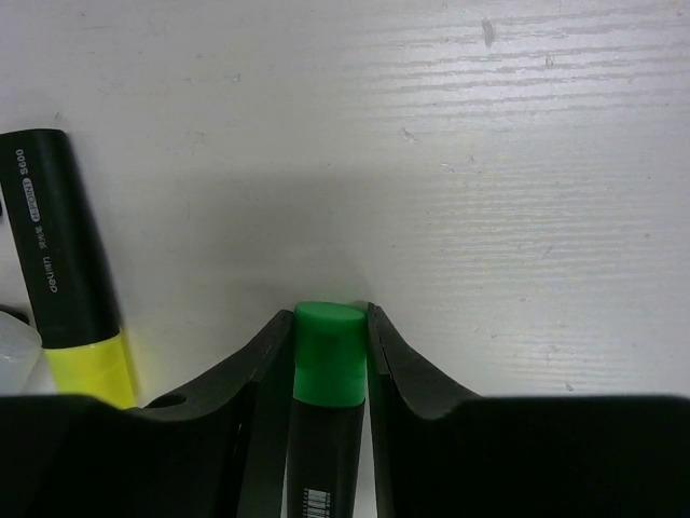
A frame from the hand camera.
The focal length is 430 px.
Measured from the camera, the point at 626,377 is 152 millimeters away.
The camera's distance to the point at 304,346 comes out to 139 millimeters.
The point at 643,258 is at a depth of 141 millimeters.
The camera's distance to the green-capped marker at 326,433 comes out to 144 millimeters.
In this image, the depth of the point at 445,149 is roughly 137 millimeters.
From the lens, the point at 511,95 is about 132 millimeters away.
